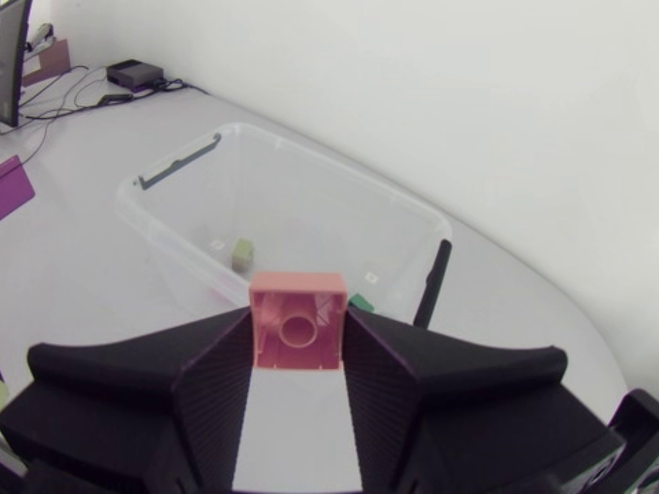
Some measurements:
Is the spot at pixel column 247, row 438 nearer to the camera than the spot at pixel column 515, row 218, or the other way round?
the spot at pixel column 247, row 438
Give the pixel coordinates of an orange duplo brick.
column 298, row 314
